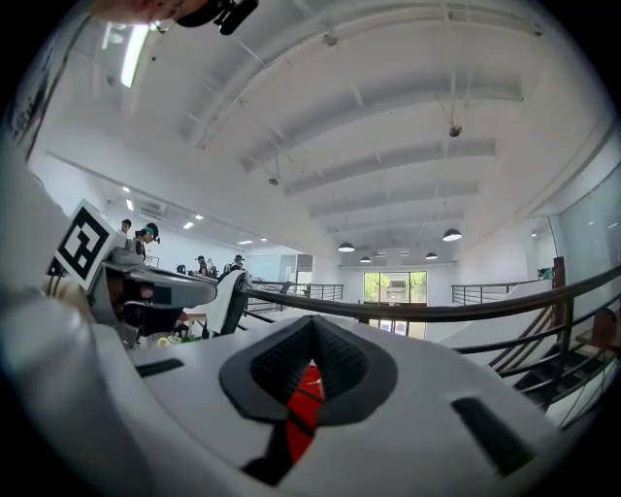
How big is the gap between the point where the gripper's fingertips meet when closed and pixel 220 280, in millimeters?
1249

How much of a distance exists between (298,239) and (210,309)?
14.493ft

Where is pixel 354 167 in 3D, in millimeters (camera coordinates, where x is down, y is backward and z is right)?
(-1973, -3331, 1072)

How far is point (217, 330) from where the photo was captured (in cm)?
83.3

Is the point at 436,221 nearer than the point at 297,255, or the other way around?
the point at 436,221

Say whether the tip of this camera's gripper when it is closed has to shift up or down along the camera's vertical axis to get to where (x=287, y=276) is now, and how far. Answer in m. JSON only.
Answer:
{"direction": "down", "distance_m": 1.309}

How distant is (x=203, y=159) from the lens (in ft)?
8.11

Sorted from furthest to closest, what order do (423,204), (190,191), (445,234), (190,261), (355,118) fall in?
(190,261), (423,204), (445,234), (190,191), (355,118)

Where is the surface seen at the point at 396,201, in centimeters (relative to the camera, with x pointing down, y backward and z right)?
(-139.1, -405.0, 259.6)

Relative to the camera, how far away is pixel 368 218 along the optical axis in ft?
17.41

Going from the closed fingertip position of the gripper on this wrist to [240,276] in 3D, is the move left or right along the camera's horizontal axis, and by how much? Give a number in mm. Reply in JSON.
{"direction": "left", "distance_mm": 531}

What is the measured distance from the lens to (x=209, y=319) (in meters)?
0.90

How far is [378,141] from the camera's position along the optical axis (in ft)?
8.01

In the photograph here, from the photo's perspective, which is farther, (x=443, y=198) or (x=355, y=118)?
(x=443, y=198)

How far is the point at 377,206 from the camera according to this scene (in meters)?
4.35

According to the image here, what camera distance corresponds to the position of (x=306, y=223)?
5509mm

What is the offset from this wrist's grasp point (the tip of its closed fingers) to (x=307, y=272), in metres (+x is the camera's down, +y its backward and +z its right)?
(1.118, -6.603, -0.193)

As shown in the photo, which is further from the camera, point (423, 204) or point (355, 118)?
point (423, 204)

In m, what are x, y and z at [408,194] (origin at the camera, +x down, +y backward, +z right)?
(-1.575, -3.852, 2.908)

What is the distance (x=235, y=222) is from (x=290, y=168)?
1958 millimetres

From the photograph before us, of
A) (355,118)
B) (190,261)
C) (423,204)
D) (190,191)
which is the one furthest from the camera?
(190,261)

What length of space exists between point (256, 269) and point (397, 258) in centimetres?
677.4

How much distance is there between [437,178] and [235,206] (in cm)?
518.1

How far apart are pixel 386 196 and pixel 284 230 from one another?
339.5 centimetres

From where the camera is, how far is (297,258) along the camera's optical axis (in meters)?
6.80

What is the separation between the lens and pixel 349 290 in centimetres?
766.3

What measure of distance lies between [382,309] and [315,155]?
3377 millimetres
